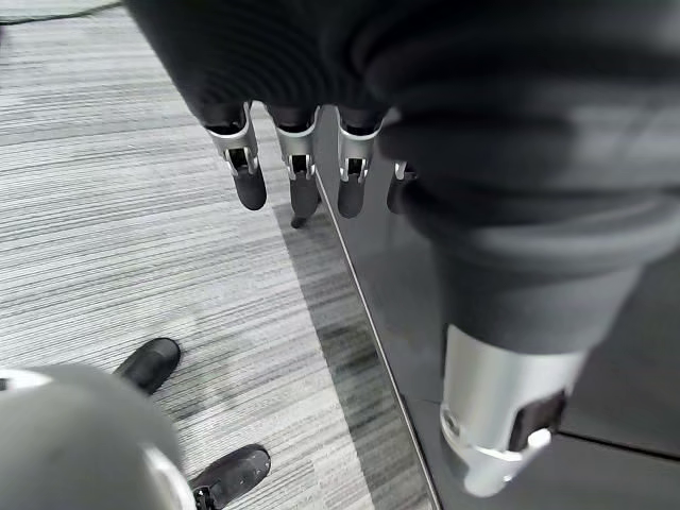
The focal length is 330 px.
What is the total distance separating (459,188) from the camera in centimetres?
6.4

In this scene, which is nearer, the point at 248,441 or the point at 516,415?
the point at 516,415

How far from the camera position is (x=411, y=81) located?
0.191 feet

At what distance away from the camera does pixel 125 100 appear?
630mm

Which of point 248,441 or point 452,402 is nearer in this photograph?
point 452,402

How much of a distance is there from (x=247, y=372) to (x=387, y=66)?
2.024 feet

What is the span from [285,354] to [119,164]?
0.457 meters

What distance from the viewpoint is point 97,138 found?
601 mm

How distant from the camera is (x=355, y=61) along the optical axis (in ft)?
0.209

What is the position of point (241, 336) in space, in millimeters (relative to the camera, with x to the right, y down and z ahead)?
(-195, 115, 614)

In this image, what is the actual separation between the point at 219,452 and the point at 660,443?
580mm

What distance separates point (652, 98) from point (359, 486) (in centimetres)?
73.3

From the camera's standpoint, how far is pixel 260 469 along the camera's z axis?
0.560m

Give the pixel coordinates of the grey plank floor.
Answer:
[117, 245]

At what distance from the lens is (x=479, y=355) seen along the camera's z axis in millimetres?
82

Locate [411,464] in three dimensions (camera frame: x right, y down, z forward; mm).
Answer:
(131, 394, 692)

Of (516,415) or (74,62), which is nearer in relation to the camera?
(516,415)

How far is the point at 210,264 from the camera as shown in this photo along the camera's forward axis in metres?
0.621
